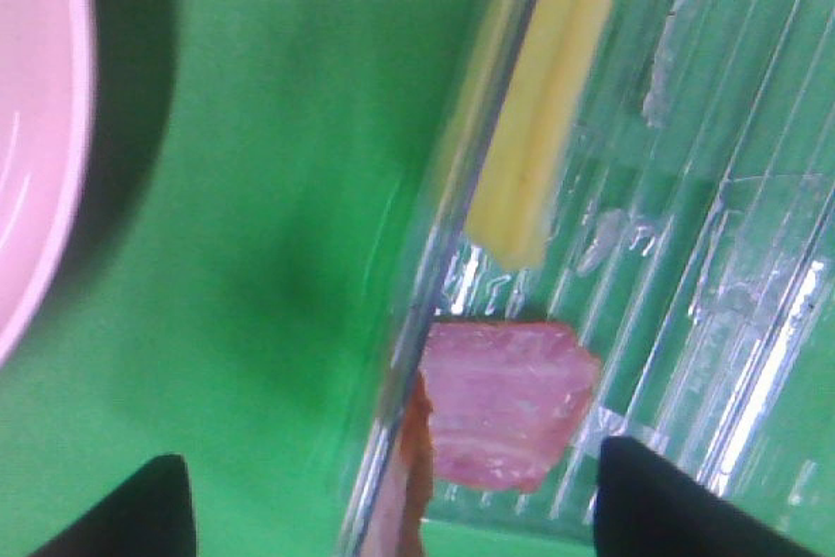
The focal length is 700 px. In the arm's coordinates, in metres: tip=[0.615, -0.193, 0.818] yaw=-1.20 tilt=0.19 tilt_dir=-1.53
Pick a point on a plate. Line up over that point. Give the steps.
Plate: pixel (11, 62)
Where the gripper would land: (384, 496)
Offset right in the picture ≈ -0.063 m
Offset up in the picture ≈ 0.063 m
Picture right, in the arm's axes = (cos(yaw), sin(yaw)) = (cos(-1.20), sin(-1.20)) = (0.362, -0.932)
Picture up, in the arm's axes = (-sin(yaw), cos(yaw)) = (0.932, 0.362)
Move = offset right × picture right + offset up × picture up = -0.063 × (0.362, -0.932) + 0.063 × (0.932, 0.362) = (0.036, 0.082) m
Target = tip + move = (0.615, -0.193) + (0.036, 0.082) = (0.651, -0.111) m
Distance to move = √(0.036² + 0.082²) = 0.090 m
Lined up before the move (within 0.02 m)? 0.090 ≥ 0.02, so no
